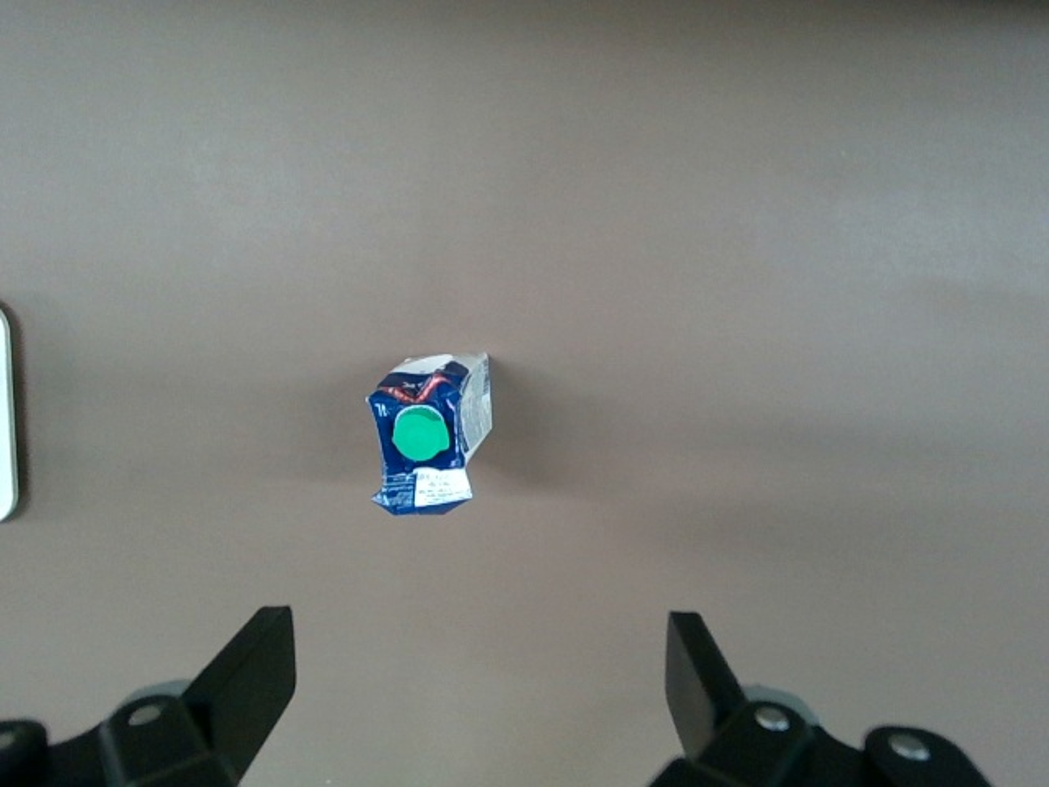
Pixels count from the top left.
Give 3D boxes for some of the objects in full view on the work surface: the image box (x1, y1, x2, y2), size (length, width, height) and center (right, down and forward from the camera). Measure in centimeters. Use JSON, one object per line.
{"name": "blue and white carton", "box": [367, 353, 492, 515], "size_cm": [8.6, 5.9, 19.5], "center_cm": [-5.9, 1.5, 47.8]}

